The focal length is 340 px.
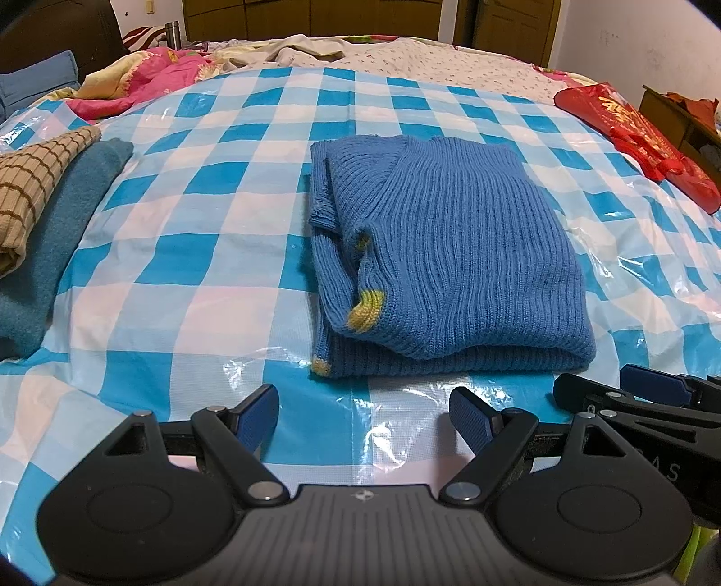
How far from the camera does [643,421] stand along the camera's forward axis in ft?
0.27

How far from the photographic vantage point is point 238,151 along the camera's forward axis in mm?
314

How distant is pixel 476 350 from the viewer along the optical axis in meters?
0.17

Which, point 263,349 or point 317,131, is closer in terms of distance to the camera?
point 263,349

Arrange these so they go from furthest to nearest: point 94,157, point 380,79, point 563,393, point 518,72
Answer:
point 518,72 → point 380,79 → point 94,157 → point 563,393

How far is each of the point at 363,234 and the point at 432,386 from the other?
88 millimetres

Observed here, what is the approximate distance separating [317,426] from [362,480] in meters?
0.03

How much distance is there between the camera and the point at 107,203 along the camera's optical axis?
0.27 meters

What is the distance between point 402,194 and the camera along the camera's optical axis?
0.664ft

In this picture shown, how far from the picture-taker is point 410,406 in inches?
6.40

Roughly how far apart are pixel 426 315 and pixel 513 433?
0.08 m

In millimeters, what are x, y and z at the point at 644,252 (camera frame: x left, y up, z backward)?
(-300, 66, -260)

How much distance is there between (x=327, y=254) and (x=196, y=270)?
3.83 inches

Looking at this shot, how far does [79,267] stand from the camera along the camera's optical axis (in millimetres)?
211

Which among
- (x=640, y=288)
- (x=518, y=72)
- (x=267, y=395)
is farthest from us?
(x=518, y=72)

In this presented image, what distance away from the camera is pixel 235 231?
0.786ft

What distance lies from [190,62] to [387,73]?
50.9 centimetres

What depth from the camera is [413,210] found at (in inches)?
7.72

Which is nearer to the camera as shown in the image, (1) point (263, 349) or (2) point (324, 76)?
(1) point (263, 349)

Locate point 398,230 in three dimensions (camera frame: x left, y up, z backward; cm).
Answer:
(-1.9, 4.7, -18.4)

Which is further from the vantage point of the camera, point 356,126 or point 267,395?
point 356,126

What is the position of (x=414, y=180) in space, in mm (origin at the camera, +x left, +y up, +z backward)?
(-35, 92, -217)

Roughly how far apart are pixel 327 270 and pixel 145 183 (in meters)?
0.26
